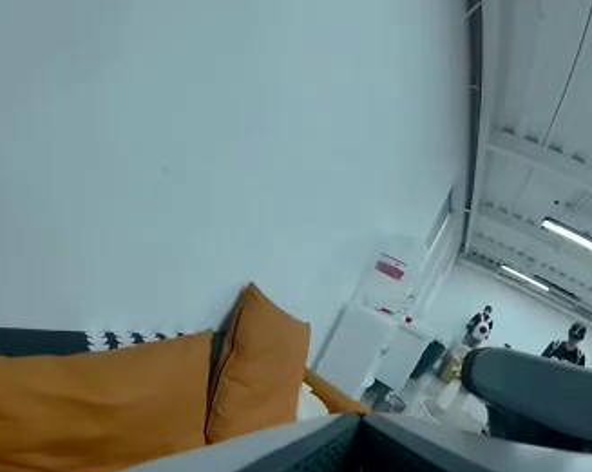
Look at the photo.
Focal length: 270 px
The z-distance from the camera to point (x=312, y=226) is 103.8 cm.
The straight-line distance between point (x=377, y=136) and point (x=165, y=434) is 124.9 cm.
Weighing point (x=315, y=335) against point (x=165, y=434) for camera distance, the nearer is point (x=165, y=434).
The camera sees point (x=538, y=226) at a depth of 309.4 cm.
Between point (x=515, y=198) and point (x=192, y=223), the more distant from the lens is point (x=515, y=198).
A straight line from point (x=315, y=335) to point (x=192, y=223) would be 97.6 cm long.
